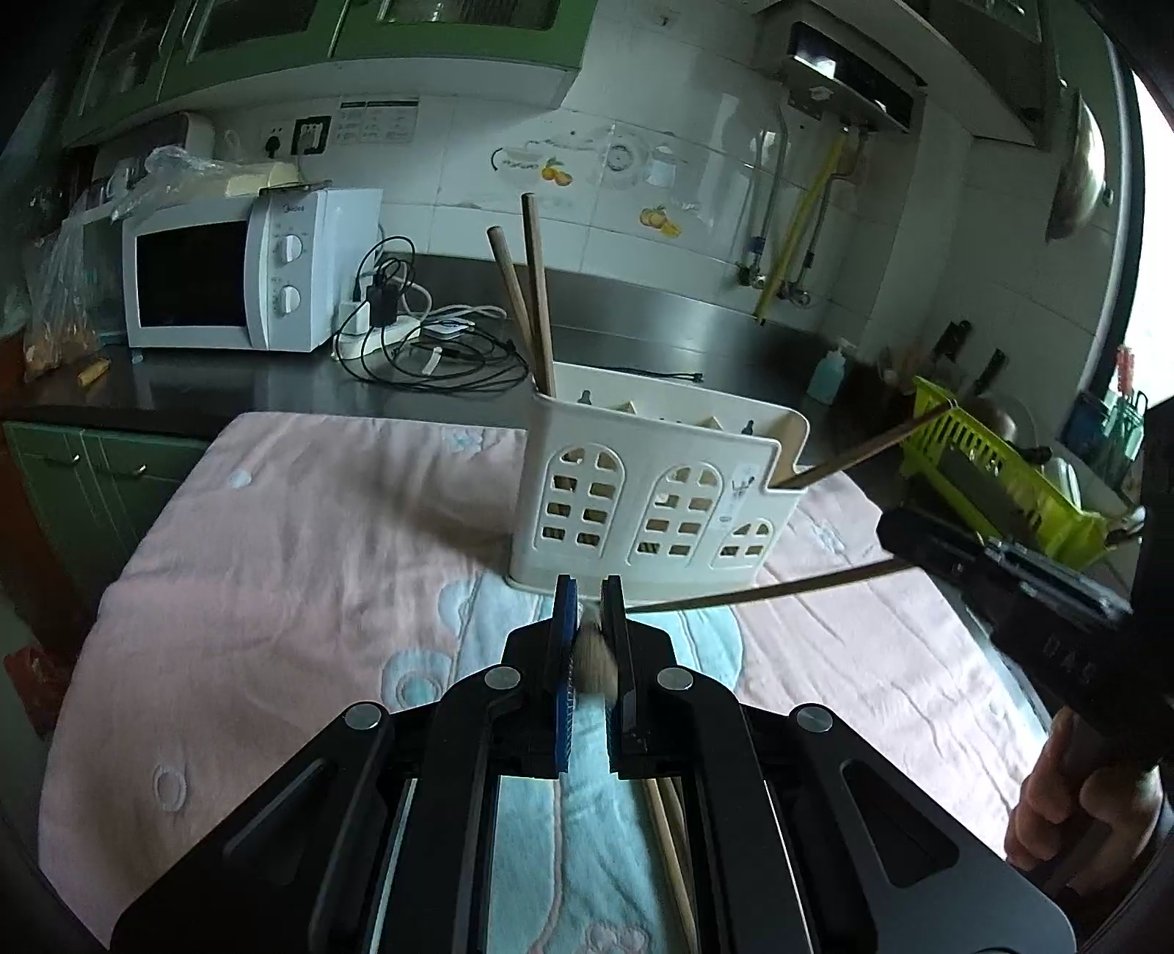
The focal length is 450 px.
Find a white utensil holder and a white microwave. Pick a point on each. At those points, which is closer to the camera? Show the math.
White utensil holder: pixel (646, 481), depth ≈ 26.1 cm
White microwave: pixel (258, 273), depth ≈ 45.2 cm
Compare the depths: 26.1 < 45.2
Answer: white utensil holder
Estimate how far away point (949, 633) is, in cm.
34.1
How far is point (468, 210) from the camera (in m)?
0.794
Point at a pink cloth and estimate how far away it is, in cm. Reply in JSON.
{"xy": [307, 548], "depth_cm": 27.9}
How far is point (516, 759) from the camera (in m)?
0.063
